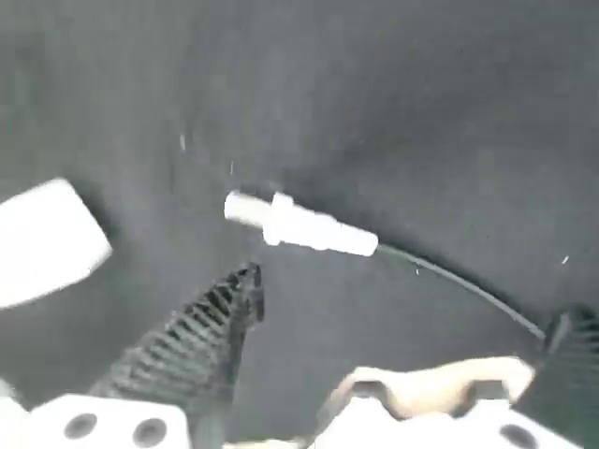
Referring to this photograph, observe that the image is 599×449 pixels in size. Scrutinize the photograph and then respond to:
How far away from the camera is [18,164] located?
0.156 m

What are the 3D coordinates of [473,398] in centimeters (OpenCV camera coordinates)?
(7.3, 7.4, 17.5)

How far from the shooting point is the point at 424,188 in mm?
145

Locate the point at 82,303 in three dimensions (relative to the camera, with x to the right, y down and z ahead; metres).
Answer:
(-0.089, 0.036, 0.180)

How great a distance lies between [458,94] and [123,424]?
0.405 ft

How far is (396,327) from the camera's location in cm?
17.2

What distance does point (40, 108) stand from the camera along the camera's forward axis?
146 millimetres

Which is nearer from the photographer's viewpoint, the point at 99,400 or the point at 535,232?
the point at 99,400

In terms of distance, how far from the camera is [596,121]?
0.132 m

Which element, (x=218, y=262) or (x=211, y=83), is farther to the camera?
(x=218, y=262)

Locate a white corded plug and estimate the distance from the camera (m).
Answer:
(299,224), 0.153 m

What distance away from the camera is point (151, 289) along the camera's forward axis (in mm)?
174

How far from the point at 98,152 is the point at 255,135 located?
5.7 cm

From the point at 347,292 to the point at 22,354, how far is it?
15.2 cm

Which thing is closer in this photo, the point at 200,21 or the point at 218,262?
the point at 200,21

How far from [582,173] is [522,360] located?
0.080 m

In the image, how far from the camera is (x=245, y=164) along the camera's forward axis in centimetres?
14.8

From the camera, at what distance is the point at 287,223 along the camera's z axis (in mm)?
152
